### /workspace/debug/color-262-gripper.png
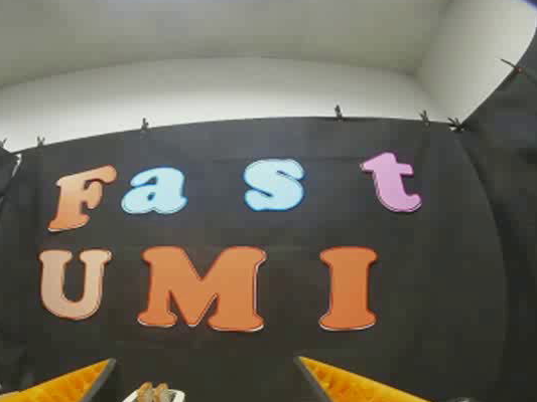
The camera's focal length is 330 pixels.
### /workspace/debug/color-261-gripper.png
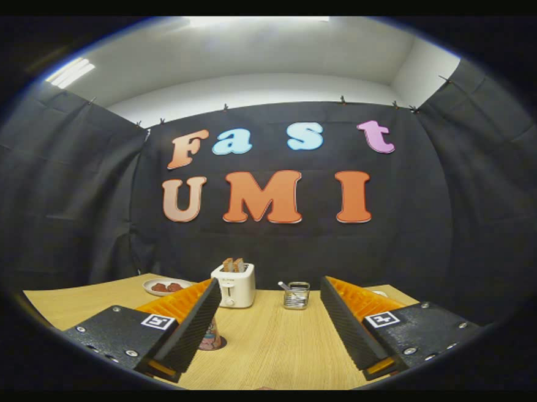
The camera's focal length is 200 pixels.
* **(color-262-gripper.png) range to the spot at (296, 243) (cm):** 96.3
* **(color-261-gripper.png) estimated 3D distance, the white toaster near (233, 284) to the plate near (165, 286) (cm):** 41.5
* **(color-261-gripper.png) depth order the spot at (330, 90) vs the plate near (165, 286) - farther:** spot at (330, 90)
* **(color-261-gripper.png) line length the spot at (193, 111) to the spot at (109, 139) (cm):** 87.5
